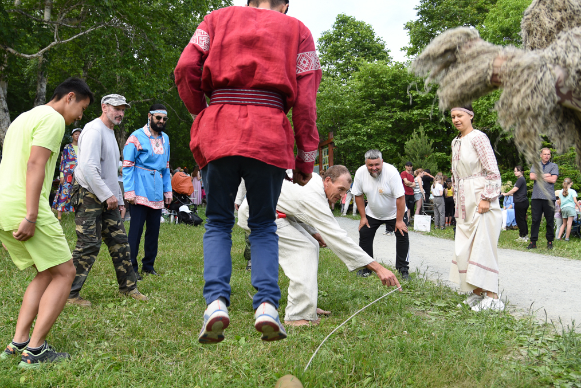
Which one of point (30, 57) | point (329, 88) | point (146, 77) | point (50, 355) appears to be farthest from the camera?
point (329, 88)

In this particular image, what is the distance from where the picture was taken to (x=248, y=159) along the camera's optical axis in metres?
2.72

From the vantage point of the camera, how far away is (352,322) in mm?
4313

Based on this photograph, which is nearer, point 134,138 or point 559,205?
point 134,138

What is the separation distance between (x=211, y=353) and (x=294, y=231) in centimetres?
147

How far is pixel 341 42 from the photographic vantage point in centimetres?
3736

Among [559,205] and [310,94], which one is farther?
[559,205]

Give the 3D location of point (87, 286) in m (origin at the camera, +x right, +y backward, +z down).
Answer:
(-2.46, -5.65, 1.12)

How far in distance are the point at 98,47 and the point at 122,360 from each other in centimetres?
1362

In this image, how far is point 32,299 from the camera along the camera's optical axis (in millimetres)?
3371

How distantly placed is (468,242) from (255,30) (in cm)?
365

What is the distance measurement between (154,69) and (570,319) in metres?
14.8

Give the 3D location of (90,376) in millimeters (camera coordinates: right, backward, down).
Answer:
(-1323, -3088, 1210)

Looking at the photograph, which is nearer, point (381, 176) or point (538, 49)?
point (538, 49)

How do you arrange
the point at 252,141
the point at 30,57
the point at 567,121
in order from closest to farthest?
the point at 567,121, the point at 252,141, the point at 30,57

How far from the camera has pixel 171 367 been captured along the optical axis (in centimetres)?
331

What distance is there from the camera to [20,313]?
338 centimetres

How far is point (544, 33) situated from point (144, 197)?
5.11 m

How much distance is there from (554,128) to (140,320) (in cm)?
373

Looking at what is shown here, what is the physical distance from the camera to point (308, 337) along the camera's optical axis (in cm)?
384

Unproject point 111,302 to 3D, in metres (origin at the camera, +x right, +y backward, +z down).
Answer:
(-1.94, -5.04, 1.17)

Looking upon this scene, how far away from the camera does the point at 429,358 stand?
3.31 meters

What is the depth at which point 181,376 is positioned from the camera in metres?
3.11
